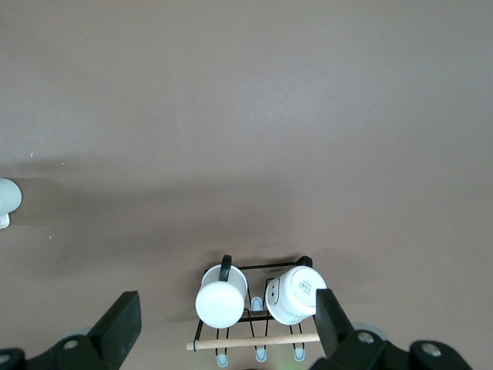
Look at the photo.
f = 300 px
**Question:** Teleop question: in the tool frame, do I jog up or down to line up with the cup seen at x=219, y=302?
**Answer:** down

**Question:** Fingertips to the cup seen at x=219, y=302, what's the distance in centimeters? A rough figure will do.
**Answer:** approx. 38 cm

